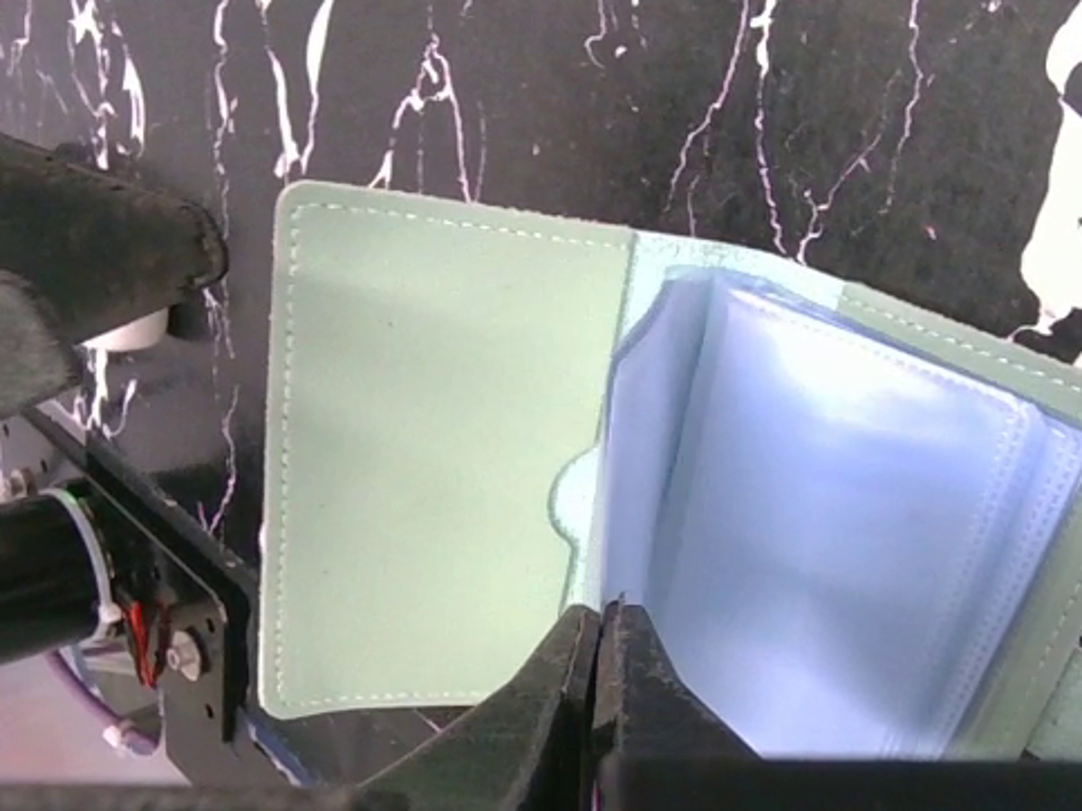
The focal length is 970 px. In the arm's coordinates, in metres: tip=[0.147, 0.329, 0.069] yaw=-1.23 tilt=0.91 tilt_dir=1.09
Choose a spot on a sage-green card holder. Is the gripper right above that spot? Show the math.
Sage-green card holder: pixel (460, 310)
Where the gripper would land: (764, 558)
Offset right in the picture: about -0.041 m
Offset up in the picture: about 0.045 m
Picture right, in the arm's axes = (cos(yaw), sin(yaw)) = (cos(-1.23), sin(-1.23)) = (0.334, -0.942)
Picture up, in the arm's axes = (-sin(yaw), cos(yaw)) = (0.942, 0.334)
Move = offset right * picture right + offset up * picture up = -0.041 * (0.334, -0.942) + 0.045 * (0.942, 0.334) = (0.029, 0.054) m
Target = tip + move = (0.147, 0.329) + (0.029, 0.054) = (0.176, 0.383) m
Length of the move = sqrt(0.029^2 + 0.054^2) = 0.061 m
Lined up (within 0.02 m)? 0.061 >= 0.02, so no
